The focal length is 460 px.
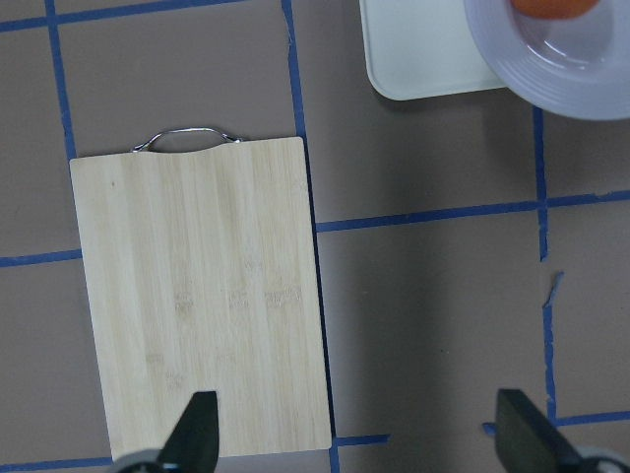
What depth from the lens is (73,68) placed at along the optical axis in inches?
18.31

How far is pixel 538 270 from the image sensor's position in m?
0.472

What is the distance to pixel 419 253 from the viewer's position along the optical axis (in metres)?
0.476

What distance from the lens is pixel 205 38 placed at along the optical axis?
46.0cm

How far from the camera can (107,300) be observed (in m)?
0.479

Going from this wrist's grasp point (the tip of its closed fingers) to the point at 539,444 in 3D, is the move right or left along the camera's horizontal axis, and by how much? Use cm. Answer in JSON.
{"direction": "right", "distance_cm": 4.5}

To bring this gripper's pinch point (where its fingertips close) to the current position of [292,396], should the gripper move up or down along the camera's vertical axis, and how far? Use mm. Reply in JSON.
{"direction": "down", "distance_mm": 113}

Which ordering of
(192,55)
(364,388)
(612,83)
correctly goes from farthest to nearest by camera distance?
(364,388) > (192,55) > (612,83)

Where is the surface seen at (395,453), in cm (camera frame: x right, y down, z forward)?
(8.3, 24.0, 50.0)

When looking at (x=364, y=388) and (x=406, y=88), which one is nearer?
(x=406, y=88)

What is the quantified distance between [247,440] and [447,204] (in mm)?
329

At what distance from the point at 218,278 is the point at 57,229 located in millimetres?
180

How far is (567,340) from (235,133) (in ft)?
1.342

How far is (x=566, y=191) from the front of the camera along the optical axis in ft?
1.521

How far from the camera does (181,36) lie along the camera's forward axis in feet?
1.509

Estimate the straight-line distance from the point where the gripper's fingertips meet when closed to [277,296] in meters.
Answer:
0.320

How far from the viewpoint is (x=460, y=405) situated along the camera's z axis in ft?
1.613

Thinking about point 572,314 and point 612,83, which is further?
point 572,314

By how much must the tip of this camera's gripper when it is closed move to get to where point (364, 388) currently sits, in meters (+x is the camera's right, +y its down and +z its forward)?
(0.037, 0.107, 0.333)

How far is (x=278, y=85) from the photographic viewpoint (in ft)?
1.519

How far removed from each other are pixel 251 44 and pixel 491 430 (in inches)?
18.85

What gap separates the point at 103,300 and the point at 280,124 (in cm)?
26.1

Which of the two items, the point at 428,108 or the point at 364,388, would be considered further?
the point at 364,388

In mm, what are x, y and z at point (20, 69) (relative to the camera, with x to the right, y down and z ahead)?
(-308, -171, 466)

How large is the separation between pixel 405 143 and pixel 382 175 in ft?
0.131

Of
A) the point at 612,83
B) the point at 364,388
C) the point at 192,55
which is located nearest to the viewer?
the point at 612,83

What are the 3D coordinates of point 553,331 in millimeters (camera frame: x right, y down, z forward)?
(246, 101, 478)
